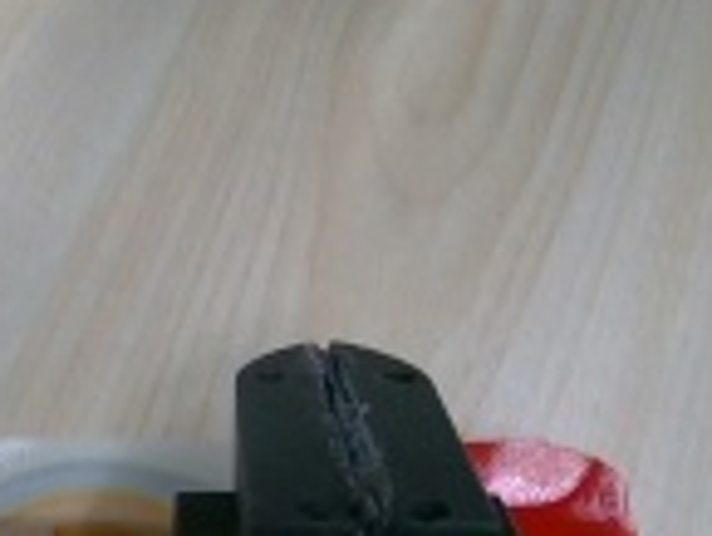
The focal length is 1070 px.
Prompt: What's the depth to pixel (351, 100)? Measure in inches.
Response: about 5.8 inches

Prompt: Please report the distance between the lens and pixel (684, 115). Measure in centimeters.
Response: about 16.1 centimeters

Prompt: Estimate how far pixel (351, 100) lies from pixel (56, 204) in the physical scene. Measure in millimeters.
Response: about 43 millimeters

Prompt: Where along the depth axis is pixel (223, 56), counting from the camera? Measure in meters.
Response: about 0.144 meters

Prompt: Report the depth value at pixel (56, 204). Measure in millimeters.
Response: about 127 millimeters

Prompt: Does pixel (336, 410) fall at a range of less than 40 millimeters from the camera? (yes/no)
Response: no

